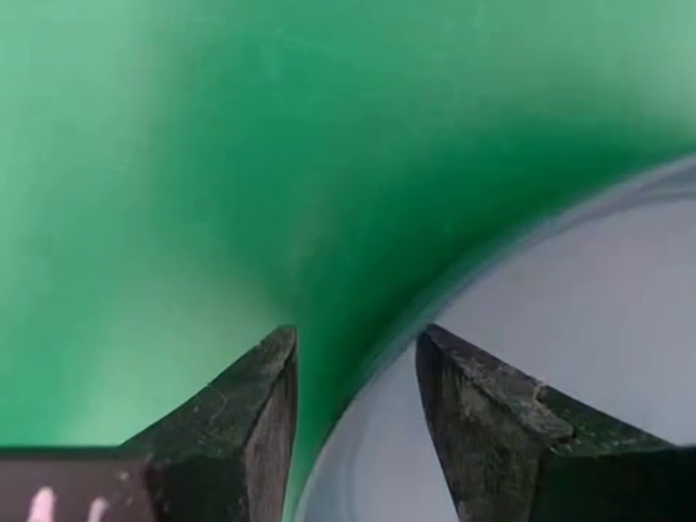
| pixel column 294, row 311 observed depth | 0.112 m |
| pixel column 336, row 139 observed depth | 0.101 m |
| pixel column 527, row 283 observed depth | 0.120 m |
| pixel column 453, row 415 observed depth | 0.084 m |
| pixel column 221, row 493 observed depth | 0.049 m |
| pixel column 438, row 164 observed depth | 0.108 m |
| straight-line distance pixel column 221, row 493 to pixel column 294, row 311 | 0.065 m |
